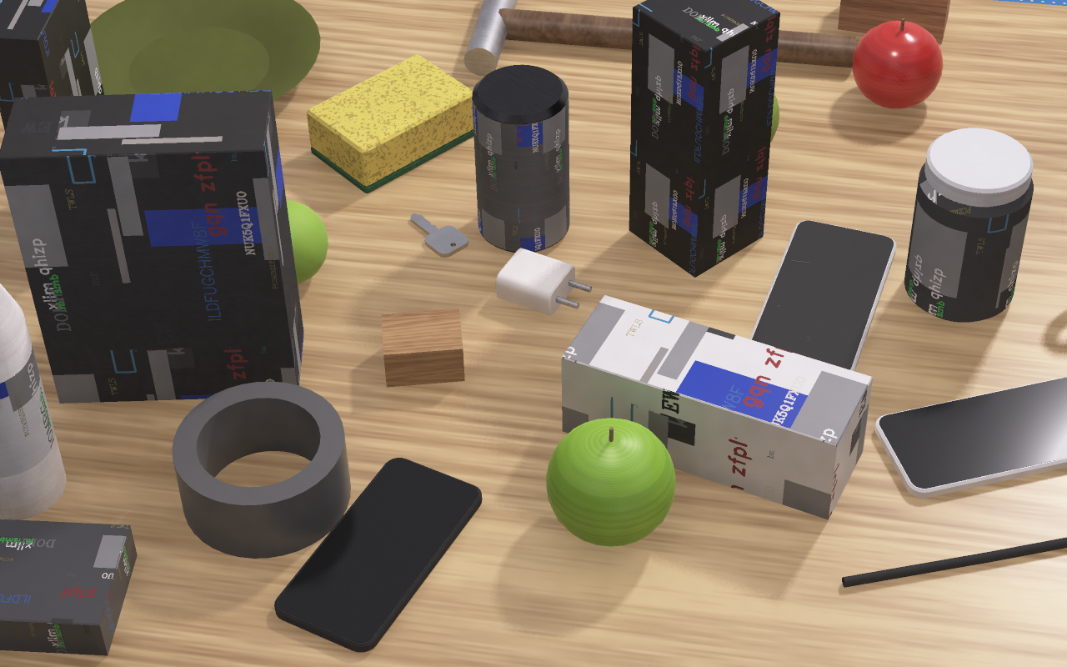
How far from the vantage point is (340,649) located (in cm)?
116.6

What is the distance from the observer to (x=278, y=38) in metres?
1.61

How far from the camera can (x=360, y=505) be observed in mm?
1237

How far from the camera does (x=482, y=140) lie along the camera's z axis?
4.481ft

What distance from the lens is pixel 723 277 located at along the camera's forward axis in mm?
1400

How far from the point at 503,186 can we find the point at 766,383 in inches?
10.25

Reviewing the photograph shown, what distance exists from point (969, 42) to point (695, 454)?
0.53 m

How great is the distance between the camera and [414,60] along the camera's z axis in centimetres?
152.9

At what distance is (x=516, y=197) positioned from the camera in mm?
1383

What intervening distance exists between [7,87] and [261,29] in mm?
333

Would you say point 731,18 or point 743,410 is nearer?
point 743,410

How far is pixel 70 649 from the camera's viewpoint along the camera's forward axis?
1164mm

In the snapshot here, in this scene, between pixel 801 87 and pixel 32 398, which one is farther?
pixel 801 87

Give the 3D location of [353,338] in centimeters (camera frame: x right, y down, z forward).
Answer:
(-12.3, 0.3, 136.1)

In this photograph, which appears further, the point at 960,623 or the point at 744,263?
the point at 744,263

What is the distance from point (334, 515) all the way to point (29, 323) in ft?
0.97

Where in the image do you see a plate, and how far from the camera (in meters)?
[204, 46], 1.613 meters

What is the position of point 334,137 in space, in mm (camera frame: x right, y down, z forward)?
(-146, -144, 1470)
